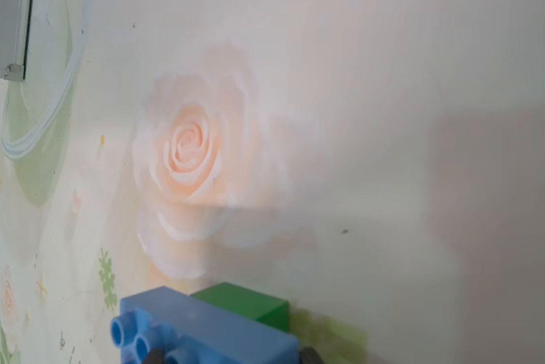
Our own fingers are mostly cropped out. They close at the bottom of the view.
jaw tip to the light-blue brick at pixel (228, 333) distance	0.7 cm
